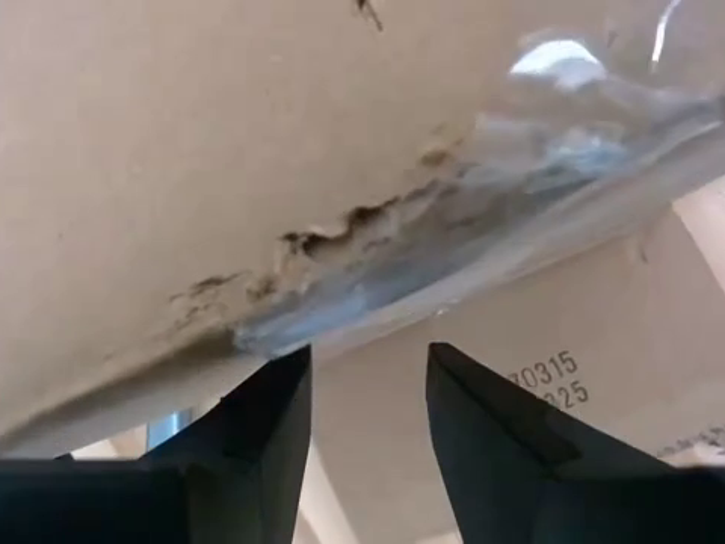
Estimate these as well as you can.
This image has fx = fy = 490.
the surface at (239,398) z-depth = 73mm
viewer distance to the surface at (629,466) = 59mm
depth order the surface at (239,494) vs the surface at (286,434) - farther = the surface at (286,434)
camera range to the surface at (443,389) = 92mm
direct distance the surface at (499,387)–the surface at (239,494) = 49mm
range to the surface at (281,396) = 75mm
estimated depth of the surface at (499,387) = 83mm
